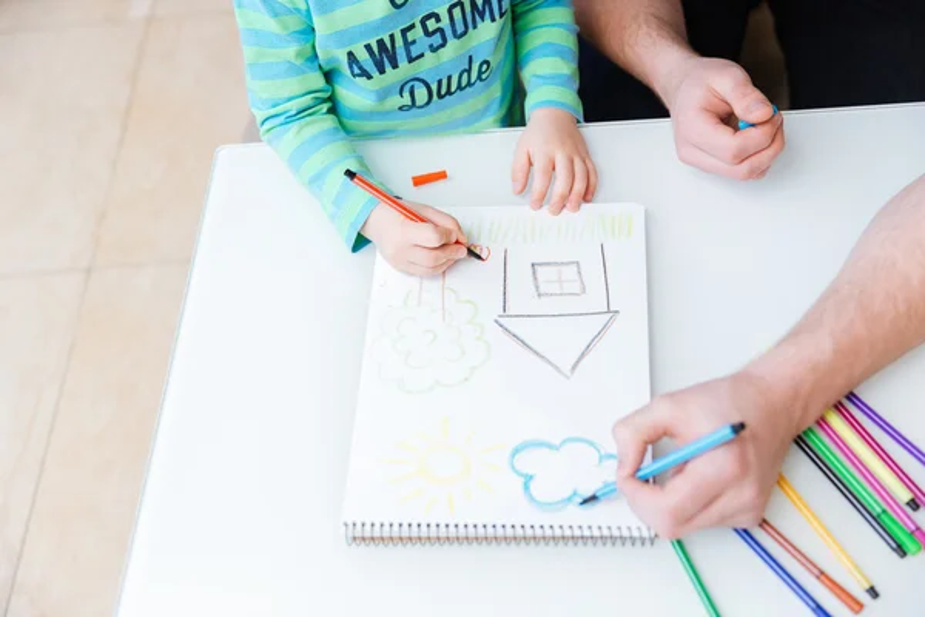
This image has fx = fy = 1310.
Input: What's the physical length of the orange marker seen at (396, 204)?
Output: 13.2 centimeters.
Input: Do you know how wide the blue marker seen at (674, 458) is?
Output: 0.9 centimeters.
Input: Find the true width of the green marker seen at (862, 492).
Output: 1.0 centimeters.
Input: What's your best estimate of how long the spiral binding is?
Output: 21.2 centimeters.
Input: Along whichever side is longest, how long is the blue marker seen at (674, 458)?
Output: 12.1 centimeters.
